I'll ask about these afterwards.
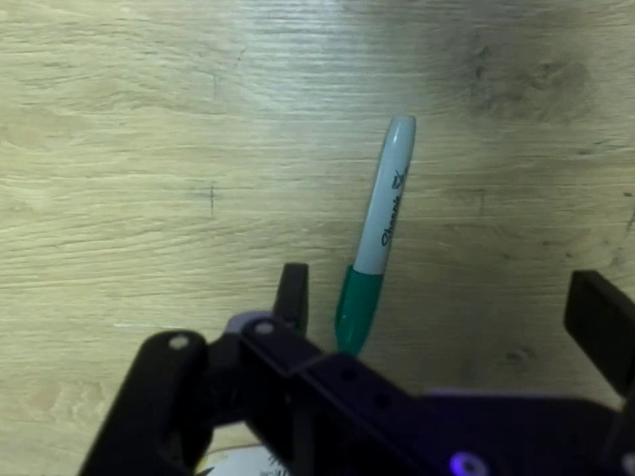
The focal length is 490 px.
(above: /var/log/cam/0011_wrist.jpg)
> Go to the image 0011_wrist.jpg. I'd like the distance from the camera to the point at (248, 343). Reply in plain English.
Depth: 11.4cm.
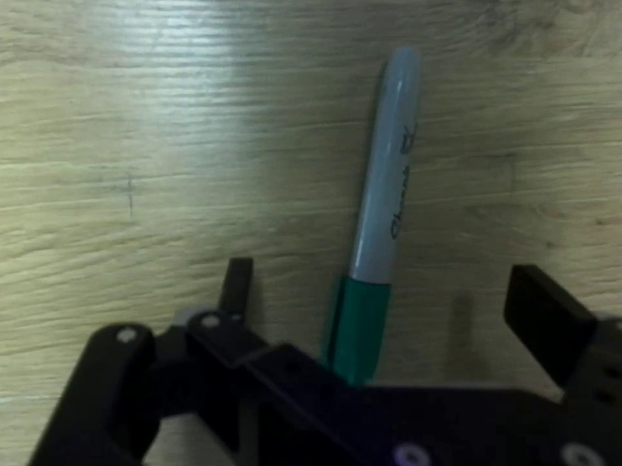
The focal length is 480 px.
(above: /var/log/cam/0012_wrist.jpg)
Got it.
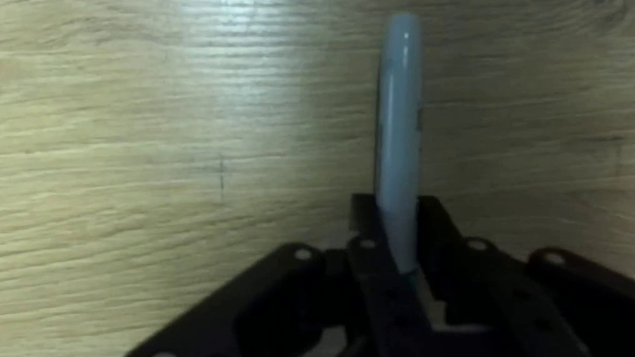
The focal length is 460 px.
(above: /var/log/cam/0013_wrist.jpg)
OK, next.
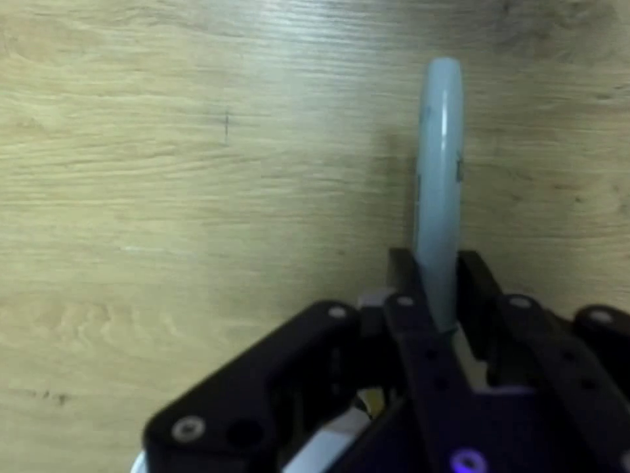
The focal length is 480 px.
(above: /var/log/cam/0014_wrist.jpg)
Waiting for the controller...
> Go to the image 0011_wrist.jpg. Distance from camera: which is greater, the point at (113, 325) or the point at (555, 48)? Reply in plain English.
The point at (113, 325) is the more distant one.
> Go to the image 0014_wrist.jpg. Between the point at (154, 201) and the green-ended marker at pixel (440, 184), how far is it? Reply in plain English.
Approximately 19.2cm.
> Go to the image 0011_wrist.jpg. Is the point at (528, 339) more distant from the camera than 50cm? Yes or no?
no
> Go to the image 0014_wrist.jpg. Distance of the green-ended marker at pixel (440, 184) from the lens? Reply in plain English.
15.4cm or so.
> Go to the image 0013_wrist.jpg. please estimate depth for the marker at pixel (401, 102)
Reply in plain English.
Depth: 15.6cm.
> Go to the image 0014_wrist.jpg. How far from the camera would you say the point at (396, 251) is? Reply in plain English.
I'd estimate 16.5cm.
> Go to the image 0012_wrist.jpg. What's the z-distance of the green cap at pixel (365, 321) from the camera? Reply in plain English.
Close to 18.4cm.
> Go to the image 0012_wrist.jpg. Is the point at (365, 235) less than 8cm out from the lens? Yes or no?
no
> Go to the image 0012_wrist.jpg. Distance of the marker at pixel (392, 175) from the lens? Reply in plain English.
It's roughly 18.0cm from the lens.
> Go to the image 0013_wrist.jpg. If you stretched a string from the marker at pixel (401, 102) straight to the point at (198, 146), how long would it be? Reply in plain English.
I'd say 7.8cm.
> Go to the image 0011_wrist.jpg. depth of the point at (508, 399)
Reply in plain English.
The depth is 9.6cm.
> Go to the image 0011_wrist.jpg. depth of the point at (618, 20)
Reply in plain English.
Estimated at 24.8cm.
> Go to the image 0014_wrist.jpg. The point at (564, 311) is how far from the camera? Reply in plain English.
The depth is 29.2cm.
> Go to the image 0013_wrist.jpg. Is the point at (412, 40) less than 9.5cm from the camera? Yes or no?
no
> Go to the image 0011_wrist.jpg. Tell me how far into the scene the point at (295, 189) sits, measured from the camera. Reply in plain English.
27.7cm or so.
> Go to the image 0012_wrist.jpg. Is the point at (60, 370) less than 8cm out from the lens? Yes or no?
no
